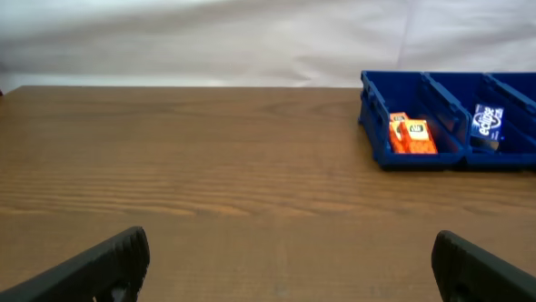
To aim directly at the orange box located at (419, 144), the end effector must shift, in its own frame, down.
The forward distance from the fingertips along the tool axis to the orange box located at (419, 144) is 0.276 meters.
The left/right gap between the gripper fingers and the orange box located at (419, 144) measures 0.156 meters right.
